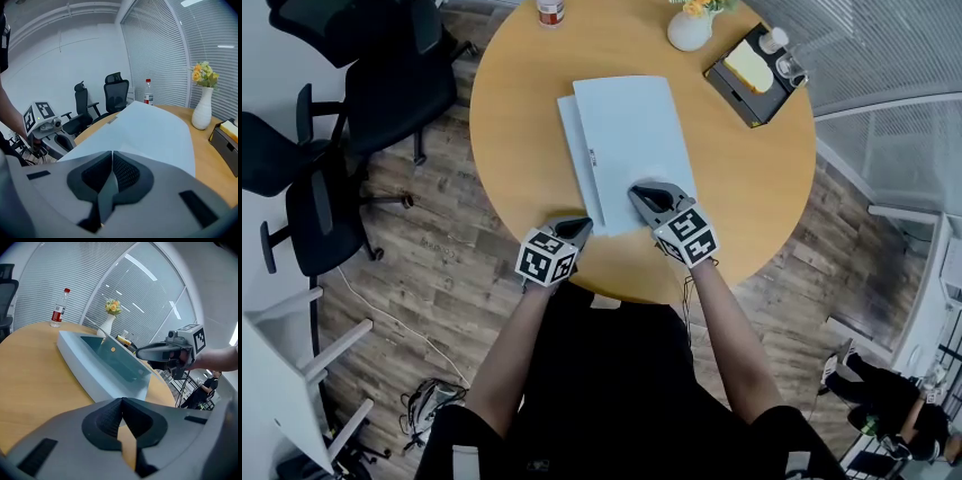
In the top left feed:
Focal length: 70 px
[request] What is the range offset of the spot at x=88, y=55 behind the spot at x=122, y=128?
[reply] 36.4 inches.
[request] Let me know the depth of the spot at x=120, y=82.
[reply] 42.3 inches.
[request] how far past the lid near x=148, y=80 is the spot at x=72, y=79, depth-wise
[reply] 29.9 inches.
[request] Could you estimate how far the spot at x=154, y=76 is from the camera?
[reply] 32.5 inches.
